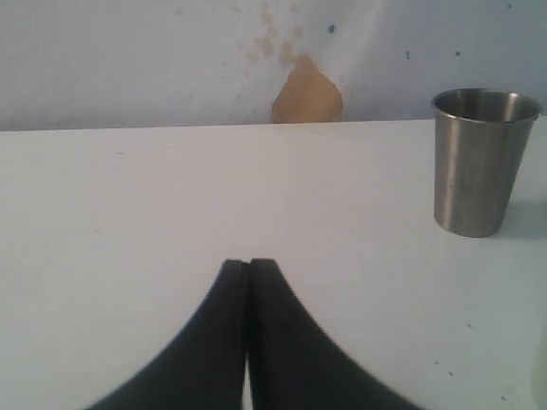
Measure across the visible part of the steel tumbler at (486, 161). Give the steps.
Real size ≈ 13.9 cm
Opposite edges: (486, 88), (486, 236)
Apparent size = 236 - 88 = 148 px
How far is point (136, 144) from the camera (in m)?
0.727
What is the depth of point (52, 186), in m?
0.607
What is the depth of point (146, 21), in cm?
74.7
